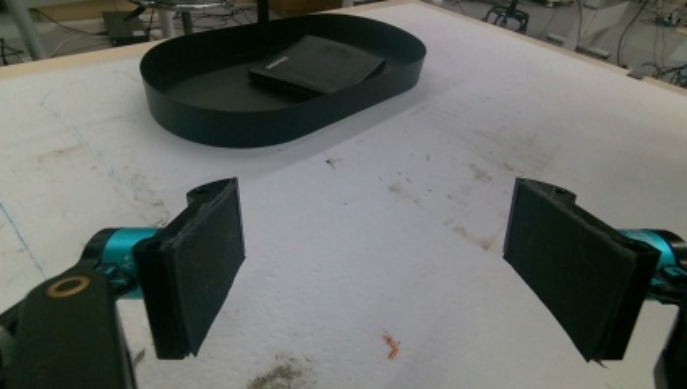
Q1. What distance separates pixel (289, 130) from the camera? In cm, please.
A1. 26.8 centimetres

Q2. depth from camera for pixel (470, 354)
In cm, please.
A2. 16.0 centimetres

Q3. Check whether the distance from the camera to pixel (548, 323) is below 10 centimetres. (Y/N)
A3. N

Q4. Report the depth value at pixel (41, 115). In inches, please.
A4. 10.2 inches

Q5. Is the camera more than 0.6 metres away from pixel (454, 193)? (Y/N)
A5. N

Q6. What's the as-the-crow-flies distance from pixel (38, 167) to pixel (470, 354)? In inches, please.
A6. 10.5 inches

